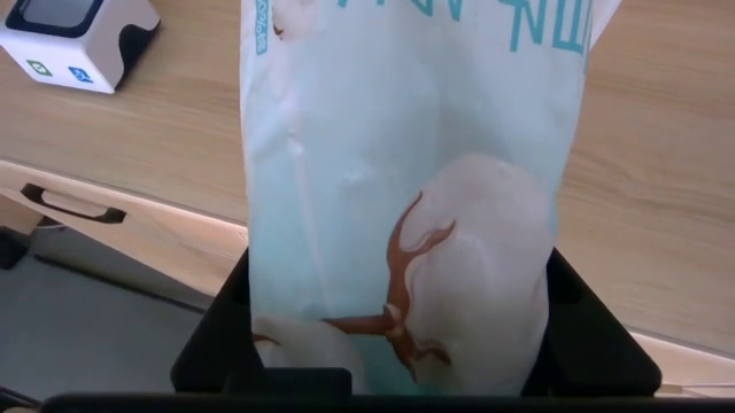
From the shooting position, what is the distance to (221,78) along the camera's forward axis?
38.5 cm

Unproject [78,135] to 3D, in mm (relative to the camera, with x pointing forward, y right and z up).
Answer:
(360, -276, 67)

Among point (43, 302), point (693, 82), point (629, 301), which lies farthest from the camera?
point (43, 302)

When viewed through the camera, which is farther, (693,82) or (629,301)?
(693,82)

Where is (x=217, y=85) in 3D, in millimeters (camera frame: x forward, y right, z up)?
(382, -151, 122)

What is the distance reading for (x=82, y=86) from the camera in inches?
14.37

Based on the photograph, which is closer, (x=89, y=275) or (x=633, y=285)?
(x=633, y=285)

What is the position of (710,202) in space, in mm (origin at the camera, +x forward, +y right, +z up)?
(319, 290, 2)

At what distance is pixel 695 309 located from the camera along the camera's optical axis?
285mm

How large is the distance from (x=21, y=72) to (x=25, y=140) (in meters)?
0.09

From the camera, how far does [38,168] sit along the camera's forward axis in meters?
0.35

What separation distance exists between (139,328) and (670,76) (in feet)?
4.48

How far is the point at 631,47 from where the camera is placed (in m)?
0.39

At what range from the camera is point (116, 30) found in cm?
35.9

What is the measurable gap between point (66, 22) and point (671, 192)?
0.56m

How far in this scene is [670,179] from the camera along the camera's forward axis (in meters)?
0.33

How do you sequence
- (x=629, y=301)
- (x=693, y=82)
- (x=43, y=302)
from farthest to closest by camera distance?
(x=43, y=302), (x=693, y=82), (x=629, y=301)

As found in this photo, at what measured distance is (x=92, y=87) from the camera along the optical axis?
0.36 metres

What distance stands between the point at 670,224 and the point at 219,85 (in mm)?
429

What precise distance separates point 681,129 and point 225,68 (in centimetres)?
44.5

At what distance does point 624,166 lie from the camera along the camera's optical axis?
0.34m

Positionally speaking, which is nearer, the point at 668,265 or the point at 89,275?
the point at 668,265

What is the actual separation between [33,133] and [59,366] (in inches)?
43.94
